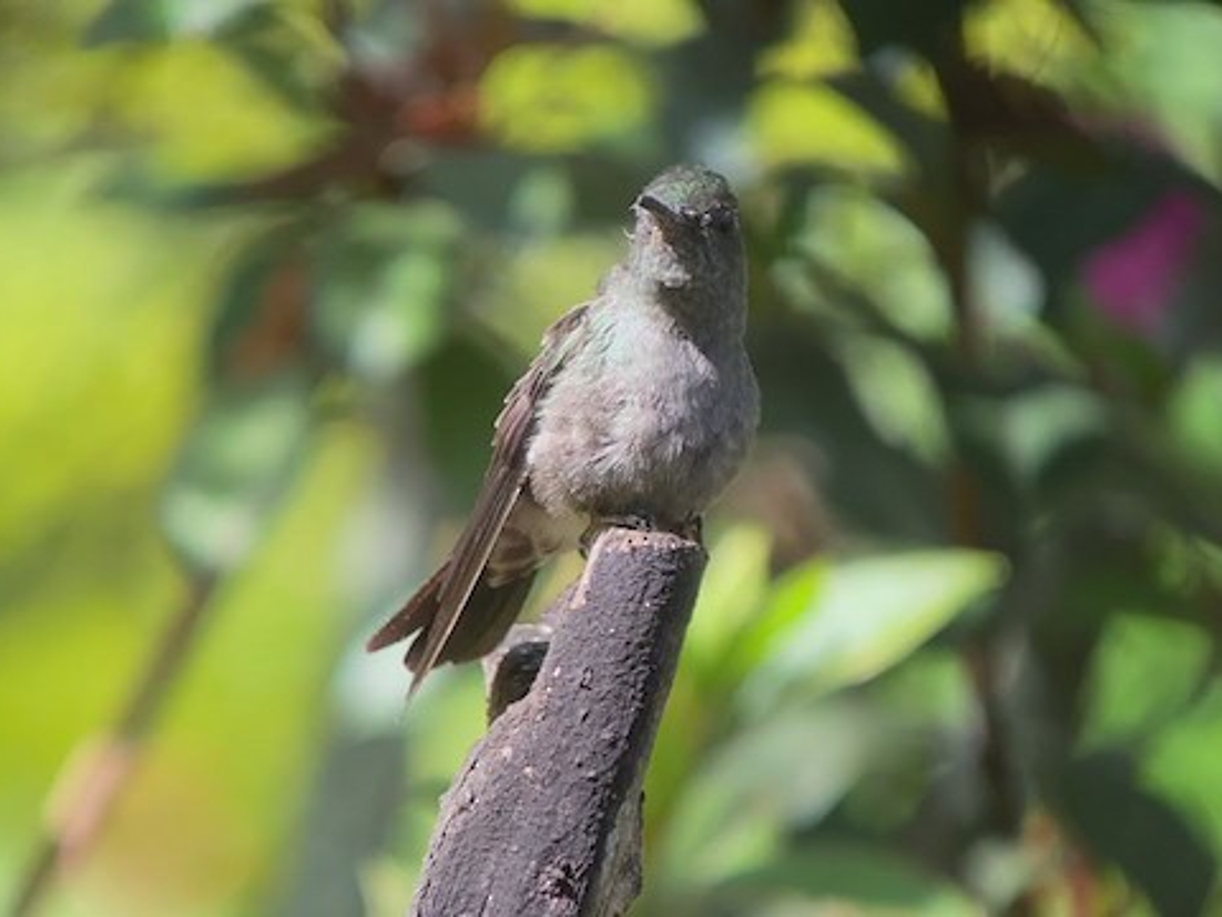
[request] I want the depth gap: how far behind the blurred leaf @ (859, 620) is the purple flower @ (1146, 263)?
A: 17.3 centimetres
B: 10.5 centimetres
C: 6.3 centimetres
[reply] A
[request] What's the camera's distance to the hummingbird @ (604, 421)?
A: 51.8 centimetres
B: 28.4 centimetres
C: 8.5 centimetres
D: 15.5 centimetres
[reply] A
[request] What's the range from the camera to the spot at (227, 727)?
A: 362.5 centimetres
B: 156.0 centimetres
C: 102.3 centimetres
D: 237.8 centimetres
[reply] C
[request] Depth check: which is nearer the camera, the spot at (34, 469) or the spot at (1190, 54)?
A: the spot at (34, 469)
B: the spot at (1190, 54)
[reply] B
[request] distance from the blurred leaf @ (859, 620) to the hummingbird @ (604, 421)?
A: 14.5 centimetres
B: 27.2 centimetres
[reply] A
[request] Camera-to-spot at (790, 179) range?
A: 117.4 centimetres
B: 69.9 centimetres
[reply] B
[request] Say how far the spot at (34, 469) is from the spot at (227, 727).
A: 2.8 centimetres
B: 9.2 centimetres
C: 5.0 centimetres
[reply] B
